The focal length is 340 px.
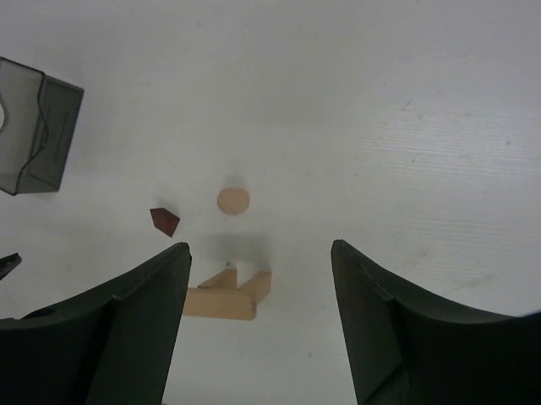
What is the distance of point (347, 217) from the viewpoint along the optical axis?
0.368 metres

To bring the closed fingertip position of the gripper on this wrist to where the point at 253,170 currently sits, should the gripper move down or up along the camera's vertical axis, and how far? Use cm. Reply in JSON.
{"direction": "up", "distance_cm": 6.0}

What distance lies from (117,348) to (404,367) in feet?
0.215

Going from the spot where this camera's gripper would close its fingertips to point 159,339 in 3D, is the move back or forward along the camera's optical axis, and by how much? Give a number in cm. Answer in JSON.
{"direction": "back", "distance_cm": 4.1}

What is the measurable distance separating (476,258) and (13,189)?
1.810 feet

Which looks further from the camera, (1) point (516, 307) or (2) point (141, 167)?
(2) point (141, 167)

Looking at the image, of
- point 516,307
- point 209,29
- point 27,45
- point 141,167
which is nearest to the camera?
point 516,307

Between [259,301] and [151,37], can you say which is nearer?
[259,301]

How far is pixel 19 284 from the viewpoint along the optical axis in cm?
50.9

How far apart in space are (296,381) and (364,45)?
15.30 inches

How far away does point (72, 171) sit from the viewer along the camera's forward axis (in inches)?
18.49

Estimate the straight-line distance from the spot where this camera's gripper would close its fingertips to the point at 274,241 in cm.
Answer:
24.5

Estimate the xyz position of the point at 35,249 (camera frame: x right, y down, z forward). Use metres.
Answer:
(-0.357, 0.067, 0.497)

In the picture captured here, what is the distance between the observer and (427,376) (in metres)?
0.062

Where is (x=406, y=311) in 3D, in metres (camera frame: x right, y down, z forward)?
(0.029, 0.023, 0.071)

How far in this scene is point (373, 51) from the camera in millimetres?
351

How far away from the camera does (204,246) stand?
41.8 centimetres

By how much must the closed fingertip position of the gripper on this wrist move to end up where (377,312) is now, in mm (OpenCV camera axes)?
(32, 9, -64)

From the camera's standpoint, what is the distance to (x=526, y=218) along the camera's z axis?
32.0 centimetres

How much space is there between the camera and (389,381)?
0.078 m

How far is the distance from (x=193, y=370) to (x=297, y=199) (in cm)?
26.3

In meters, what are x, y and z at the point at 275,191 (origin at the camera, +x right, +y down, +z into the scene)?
(0.004, -0.015, 0.389)

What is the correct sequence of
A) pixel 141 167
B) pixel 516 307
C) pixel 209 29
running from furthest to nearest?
1. pixel 141 167
2. pixel 209 29
3. pixel 516 307

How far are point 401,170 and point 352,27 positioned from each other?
16.3cm

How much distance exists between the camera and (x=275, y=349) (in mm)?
399

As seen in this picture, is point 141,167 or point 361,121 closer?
point 361,121

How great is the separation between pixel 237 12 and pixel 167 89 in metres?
0.127
